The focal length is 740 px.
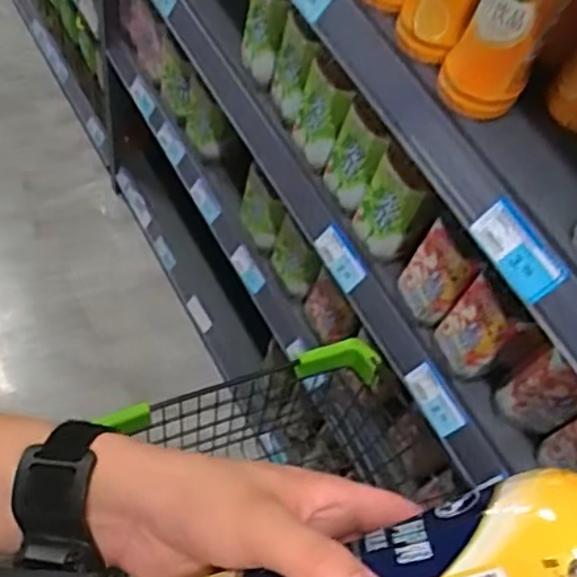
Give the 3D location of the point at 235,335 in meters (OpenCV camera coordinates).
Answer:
(-0.122, 0.108, 1.650)

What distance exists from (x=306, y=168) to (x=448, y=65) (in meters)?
0.32

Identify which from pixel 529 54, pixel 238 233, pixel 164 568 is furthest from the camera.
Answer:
pixel 238 233

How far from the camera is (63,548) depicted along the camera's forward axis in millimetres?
307

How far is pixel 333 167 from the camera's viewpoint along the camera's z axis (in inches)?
35.60

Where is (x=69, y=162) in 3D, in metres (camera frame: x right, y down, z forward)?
(-0.568, -0.324, 1.870)

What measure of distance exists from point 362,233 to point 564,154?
0.25 m

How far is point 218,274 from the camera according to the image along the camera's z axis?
164.2 cm

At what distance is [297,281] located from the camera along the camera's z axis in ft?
3.75

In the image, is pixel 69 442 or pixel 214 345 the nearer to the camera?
pixel 69 442

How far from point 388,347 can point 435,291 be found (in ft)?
0.51

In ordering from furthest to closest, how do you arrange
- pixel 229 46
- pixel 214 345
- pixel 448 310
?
pixel 214 345 → pixel 229 46 → pixel 448 310

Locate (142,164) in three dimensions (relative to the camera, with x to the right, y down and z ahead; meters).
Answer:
(-0.348, -0.288, 1.739)

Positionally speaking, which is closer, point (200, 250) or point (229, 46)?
point (229, 46)

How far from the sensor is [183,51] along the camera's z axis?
1.21 m

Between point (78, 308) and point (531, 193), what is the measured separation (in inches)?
49.17

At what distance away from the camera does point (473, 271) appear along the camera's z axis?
754 mm

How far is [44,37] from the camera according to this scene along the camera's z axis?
6.689ft

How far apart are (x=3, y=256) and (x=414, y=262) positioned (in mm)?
1222

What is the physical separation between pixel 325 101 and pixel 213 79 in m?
0.34

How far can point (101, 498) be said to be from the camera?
0.31 m

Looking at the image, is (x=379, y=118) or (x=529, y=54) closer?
(x=529, y=54)

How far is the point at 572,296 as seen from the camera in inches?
24.95
